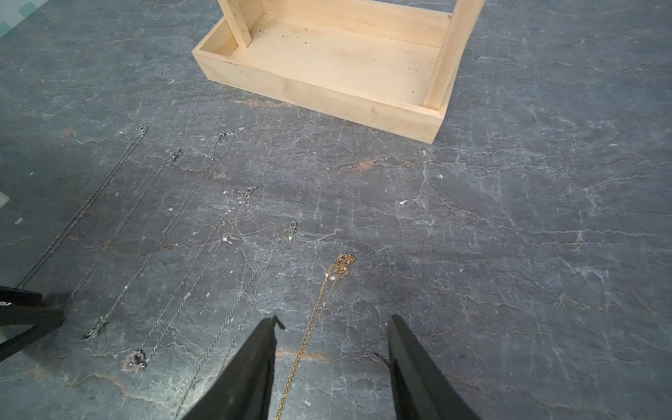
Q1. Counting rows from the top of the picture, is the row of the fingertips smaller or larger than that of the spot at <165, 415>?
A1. Smaller

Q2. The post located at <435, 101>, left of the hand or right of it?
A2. Right

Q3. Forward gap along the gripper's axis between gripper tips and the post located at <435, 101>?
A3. 18.3cm

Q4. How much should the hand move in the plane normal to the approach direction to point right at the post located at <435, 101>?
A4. Right 9.9cm; up 6.9cm

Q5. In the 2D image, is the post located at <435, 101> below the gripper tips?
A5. No

